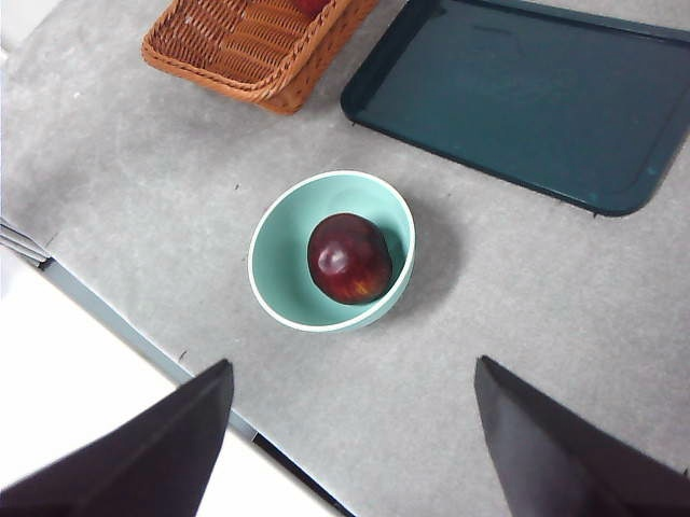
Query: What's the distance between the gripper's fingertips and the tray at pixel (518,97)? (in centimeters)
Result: 33.7cm
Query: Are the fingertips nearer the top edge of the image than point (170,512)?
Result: yes
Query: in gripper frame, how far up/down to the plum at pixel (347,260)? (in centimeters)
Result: down by 4.5cm
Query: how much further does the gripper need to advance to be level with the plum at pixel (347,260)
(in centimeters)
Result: 19.3cm
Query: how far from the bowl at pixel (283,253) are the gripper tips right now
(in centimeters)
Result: 26.1cm
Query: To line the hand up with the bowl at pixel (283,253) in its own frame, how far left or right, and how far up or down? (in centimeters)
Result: left by 5.5cm, then down by 6.2cm
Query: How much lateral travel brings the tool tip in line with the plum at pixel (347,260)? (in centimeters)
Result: left by 0.4cm
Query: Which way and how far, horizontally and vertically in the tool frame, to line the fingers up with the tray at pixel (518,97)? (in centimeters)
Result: right by 13.1cm, then up by 5.0cm
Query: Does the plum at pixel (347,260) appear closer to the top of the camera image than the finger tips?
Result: yes
